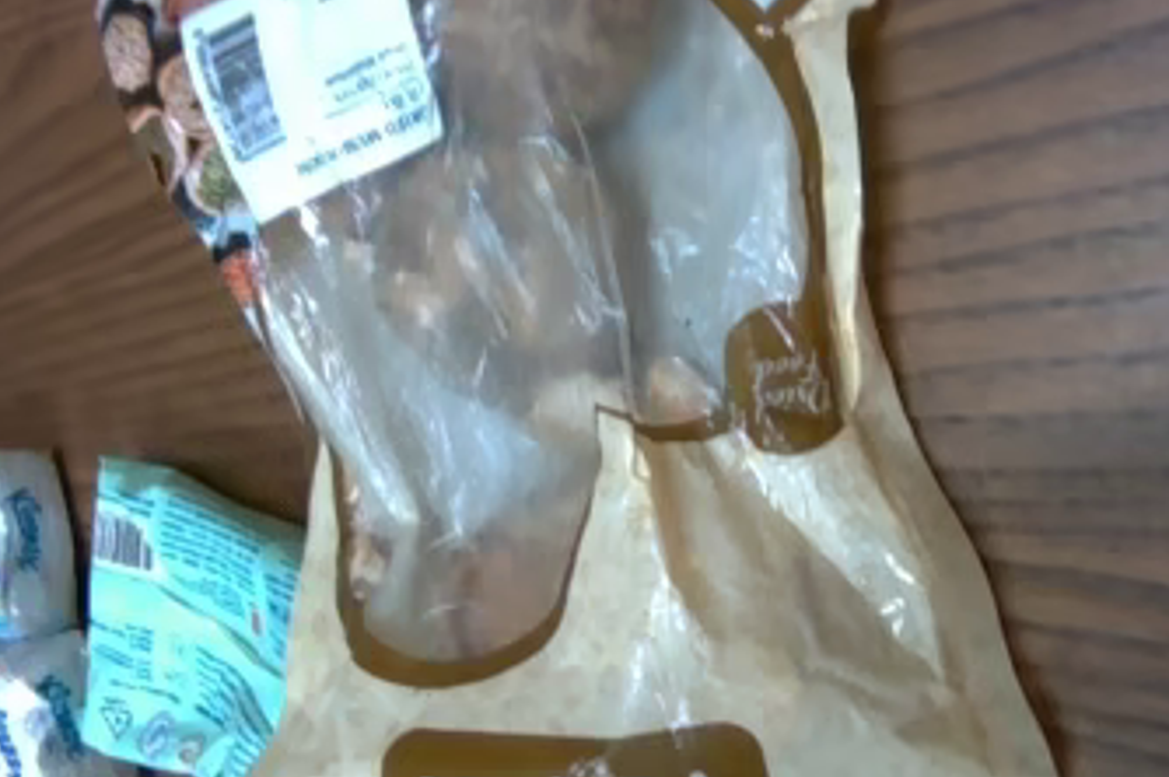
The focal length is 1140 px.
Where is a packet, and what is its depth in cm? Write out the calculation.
Position in the image: (197, 561)
Endpoints: (172, 770), (203, 488)
Size in pixels = sqrt((203 - 172)^2 + (770 - 488)^2) = 284 px
True size ≈ 7.0 cm
Depth = focal length * true size / size in pixels = 1140 * 7.0 / 284 = 28.1 cm
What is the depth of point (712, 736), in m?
0.172
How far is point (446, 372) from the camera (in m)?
0.207
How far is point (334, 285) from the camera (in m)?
0.211
